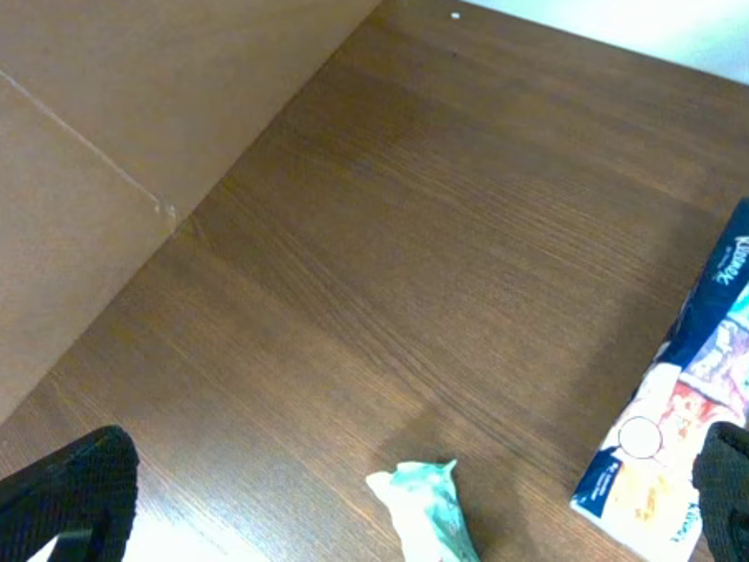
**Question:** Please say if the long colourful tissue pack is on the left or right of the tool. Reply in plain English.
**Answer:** It's right for the long colourful tissue pack.

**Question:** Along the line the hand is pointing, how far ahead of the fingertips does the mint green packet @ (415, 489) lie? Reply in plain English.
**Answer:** 0.199 m ahead.

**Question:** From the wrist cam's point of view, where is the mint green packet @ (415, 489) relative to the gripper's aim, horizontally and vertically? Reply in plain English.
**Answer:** Shift it 0.015 m left and 0.235 m down.

